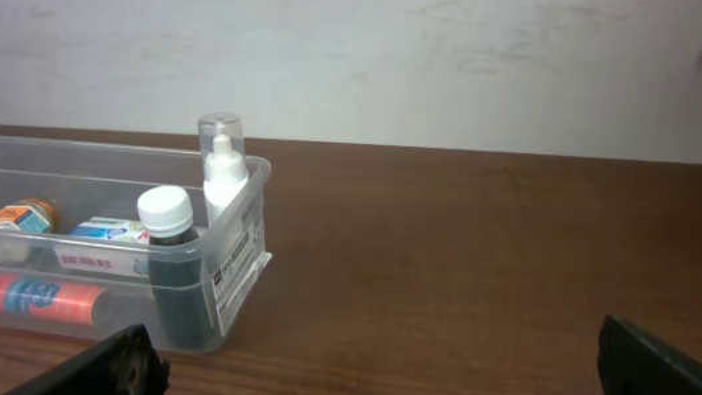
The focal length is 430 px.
### Where does the container at (x=90, y=179) sit laterally compared with the fingertips? I need it in millimetres.
249 mm to the left.

### What distance is the container at (x=90, y=179) from the camera at? I need it in millimetres.
~392 mm.

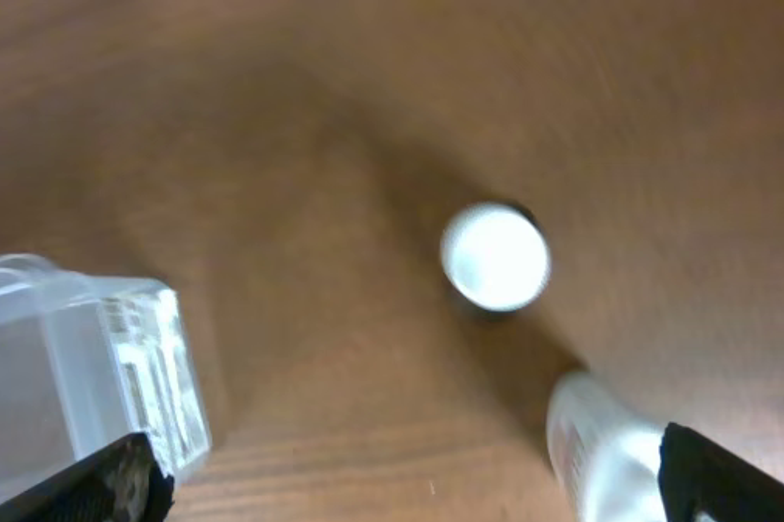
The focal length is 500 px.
### Where does the container at (x=31, y=347) sit laterally compared with the fingertips? I need it in millimetres.
225 mm to the left.

### What distance is the container at (x=31, y=347) from the camera at? I need it in millimetres.
~313 mm.

